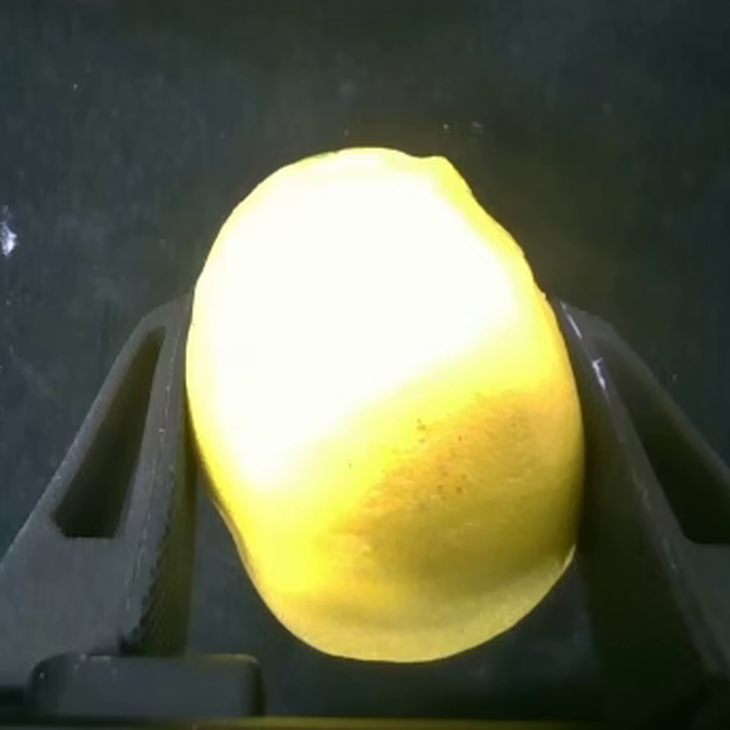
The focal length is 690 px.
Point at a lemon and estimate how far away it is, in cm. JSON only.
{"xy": [381, 392], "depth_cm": 9.5}
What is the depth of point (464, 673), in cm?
14.7
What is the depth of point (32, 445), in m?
0.139
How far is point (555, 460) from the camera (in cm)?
10.3
